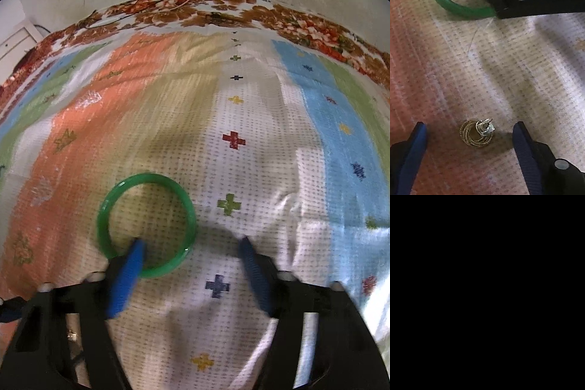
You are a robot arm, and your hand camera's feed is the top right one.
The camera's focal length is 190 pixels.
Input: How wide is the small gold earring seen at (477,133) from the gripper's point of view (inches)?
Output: Close to 0.8 in.
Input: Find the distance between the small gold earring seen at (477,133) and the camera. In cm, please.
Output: It's roughly 11.8 cm from the lens.
